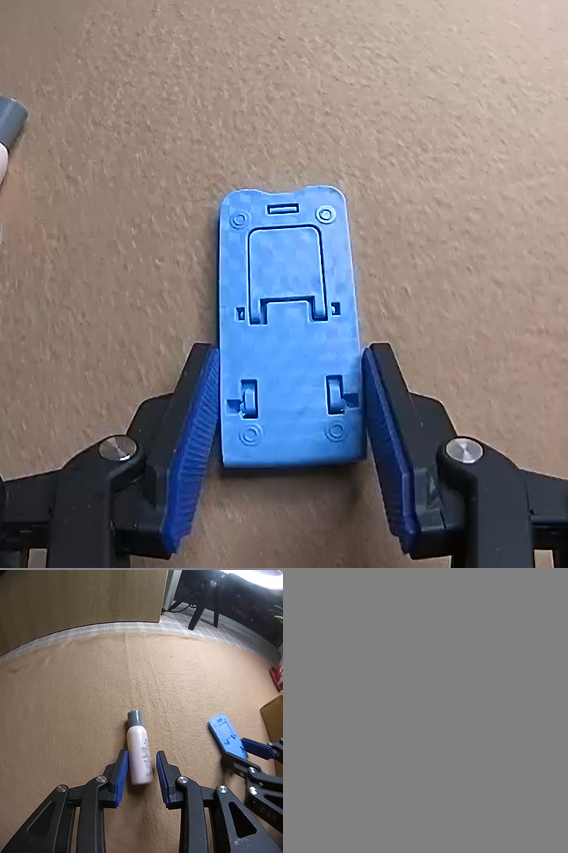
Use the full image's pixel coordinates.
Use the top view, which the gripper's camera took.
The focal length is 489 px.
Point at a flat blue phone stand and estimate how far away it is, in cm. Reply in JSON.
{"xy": [288, 301], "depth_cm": 12.3}
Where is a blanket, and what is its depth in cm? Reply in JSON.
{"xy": [366, 42], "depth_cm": 16.5}
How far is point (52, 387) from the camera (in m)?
0.130
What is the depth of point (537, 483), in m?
0.070
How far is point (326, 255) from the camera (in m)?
0.127
